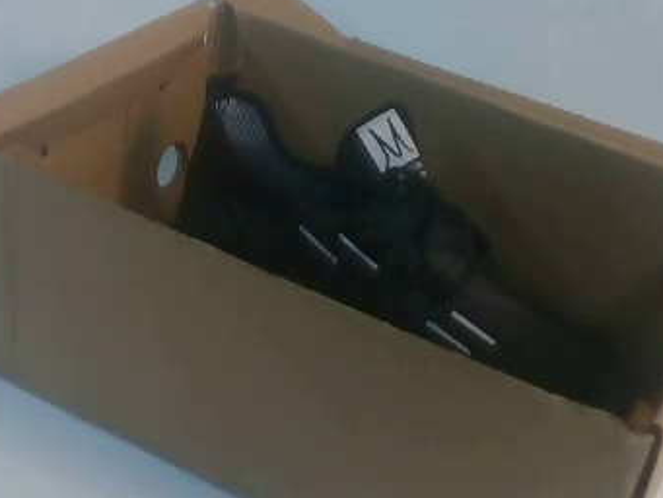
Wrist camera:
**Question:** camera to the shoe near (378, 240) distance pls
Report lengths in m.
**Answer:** 0.589 metres

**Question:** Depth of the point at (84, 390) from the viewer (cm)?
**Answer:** 54.3 centimetres

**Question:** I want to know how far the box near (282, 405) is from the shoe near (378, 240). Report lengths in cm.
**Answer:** 13.3 centimetres

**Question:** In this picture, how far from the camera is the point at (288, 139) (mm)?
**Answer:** 683 millimetres

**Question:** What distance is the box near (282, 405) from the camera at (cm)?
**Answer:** 48.4 centimetres

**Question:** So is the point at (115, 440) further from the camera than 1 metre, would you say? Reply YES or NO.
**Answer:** NO

